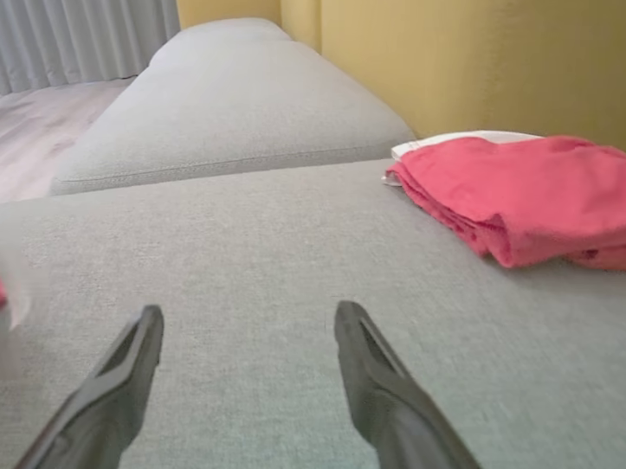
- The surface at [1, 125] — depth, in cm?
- 234.0 centimetres.
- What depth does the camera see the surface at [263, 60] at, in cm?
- 106.3 centimetres.
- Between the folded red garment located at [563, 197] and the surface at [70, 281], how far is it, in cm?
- 29.5 centimetres.
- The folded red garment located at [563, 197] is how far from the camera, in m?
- 0.266 metres.
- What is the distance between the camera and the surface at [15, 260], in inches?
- 10.6 inches.
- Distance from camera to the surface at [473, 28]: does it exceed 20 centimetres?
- Yes.
